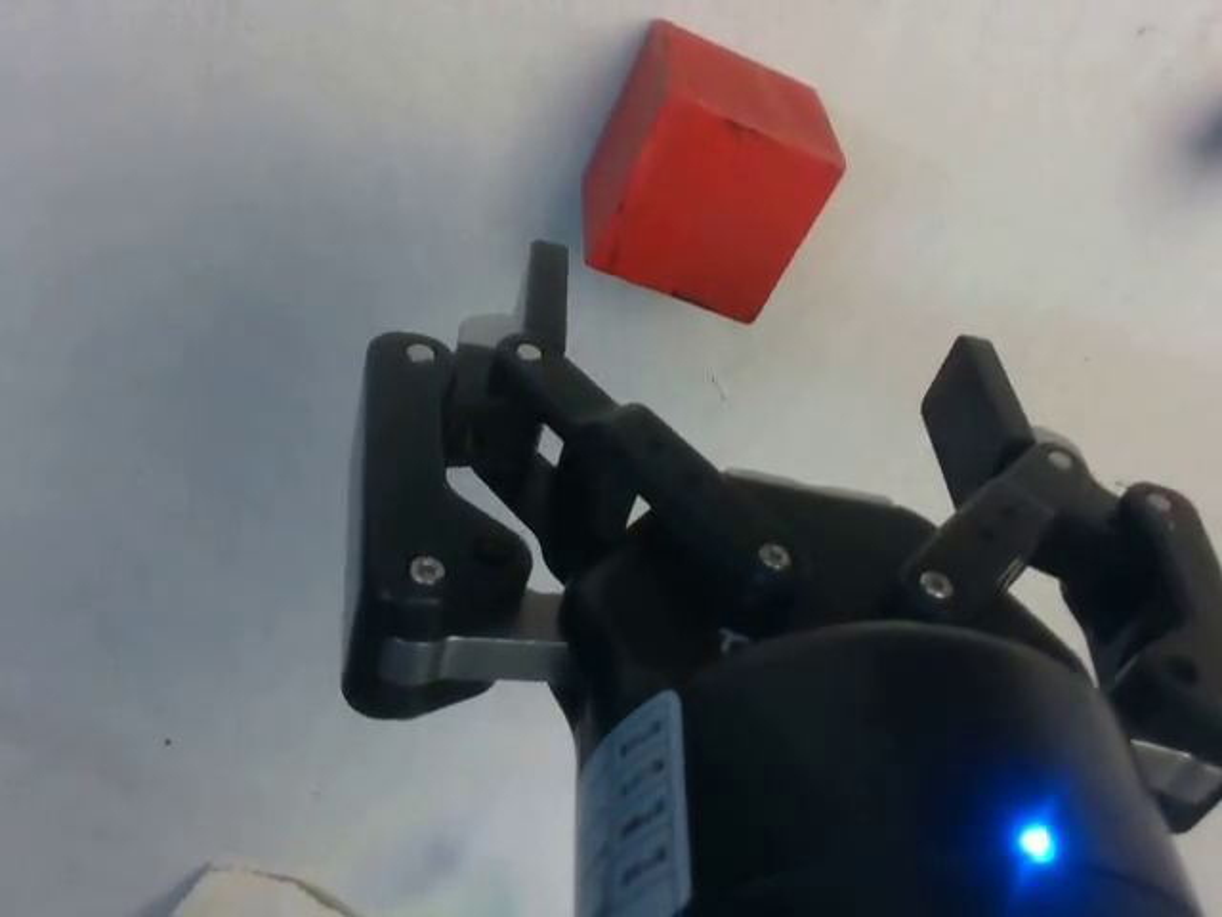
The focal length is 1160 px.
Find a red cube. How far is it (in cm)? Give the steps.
Pixel: (715, 170)
Edges: (661, 289), (761, 68)
Size in the image = √((761 - 661)² + (289 - 68)²) = 243 px
Actual size ≈ 6.4 cm
Distance from the camera = focal length · actual size / size in the image = 1160 · 6.4 / 243 = 30.6 cm
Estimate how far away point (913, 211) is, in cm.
34.5
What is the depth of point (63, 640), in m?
0.45
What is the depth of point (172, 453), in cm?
39.3
